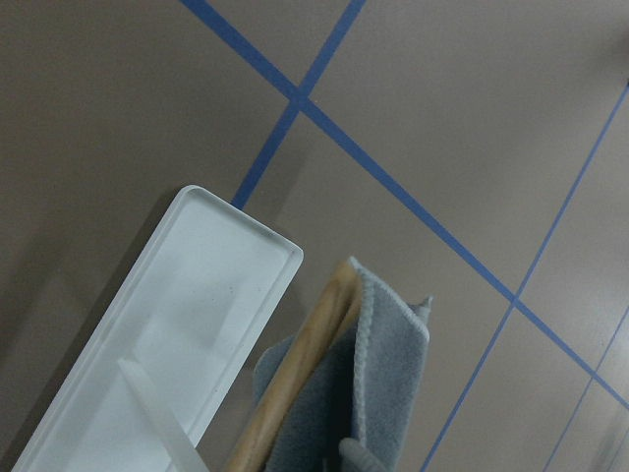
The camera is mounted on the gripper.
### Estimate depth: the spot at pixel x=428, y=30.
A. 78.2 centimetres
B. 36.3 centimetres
B

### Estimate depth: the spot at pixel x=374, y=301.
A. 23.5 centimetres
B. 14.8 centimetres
B

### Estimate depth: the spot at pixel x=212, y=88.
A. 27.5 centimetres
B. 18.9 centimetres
A

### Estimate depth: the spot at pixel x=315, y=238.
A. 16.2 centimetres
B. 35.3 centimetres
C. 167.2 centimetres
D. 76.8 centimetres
B

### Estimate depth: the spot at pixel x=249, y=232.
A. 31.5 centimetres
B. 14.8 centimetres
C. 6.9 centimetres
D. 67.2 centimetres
A

